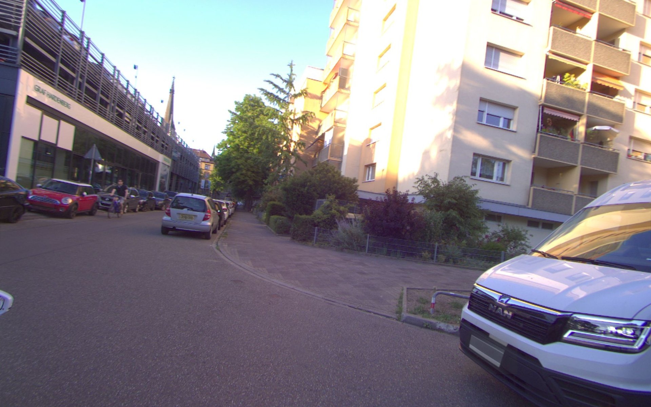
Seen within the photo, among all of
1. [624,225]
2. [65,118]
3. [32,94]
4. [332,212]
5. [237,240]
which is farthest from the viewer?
[65,118]

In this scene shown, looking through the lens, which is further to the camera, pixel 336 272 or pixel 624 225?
pixel 336 272

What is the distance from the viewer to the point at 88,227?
39.0 ft

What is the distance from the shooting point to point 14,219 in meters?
10.5

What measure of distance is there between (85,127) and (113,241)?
53.6 feet

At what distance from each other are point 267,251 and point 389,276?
14.1 ft

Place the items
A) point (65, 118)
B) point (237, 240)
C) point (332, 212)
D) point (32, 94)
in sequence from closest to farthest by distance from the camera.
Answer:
point (237, 240), point (332, 212), point (32, 94), point (65, 118)

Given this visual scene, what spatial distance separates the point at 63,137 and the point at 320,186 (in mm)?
14882

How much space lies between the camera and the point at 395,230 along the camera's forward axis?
1245 centimetres

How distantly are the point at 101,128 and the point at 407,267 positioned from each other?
926 inches

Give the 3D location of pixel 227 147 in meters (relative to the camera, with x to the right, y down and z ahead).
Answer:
(-16.17, -10.16, 54.47)

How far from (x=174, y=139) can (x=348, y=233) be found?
4304cm

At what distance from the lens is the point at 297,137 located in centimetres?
3465

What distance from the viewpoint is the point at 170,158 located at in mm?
46406

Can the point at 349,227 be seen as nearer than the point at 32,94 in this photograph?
Yes

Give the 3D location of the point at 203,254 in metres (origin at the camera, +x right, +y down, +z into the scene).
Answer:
(-3.49, 1.13, 9.44)

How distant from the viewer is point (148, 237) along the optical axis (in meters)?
11.1

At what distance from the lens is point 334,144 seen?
27.7 metres

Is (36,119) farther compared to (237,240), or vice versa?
(36,119)

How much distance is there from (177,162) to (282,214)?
3832 centimetres

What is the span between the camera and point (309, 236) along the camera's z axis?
1458 centimetres

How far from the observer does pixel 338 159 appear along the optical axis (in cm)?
2779

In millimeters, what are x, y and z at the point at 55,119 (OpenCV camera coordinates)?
(-14598, -4827, 17988)
